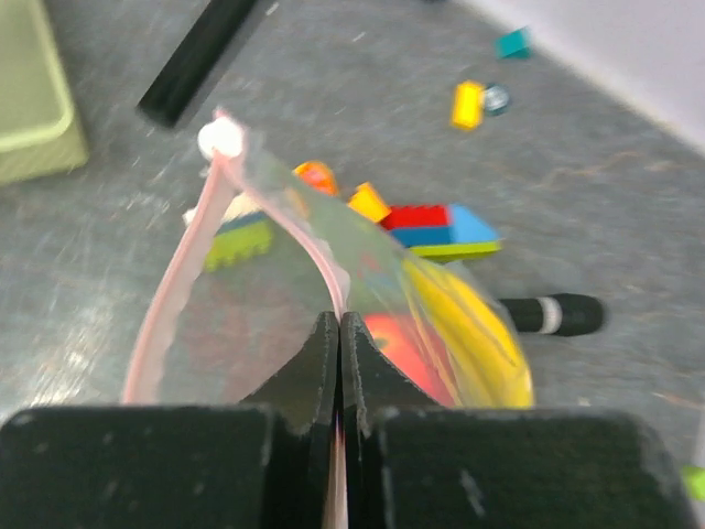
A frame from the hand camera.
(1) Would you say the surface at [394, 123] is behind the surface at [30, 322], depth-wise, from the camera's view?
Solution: Yes
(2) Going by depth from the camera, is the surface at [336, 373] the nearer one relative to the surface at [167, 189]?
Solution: Yes
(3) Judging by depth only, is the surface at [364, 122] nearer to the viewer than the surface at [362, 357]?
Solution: No
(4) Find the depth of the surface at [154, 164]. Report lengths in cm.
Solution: The distance from the camera to the surface at [154, 164] is 44.3 centimetres.
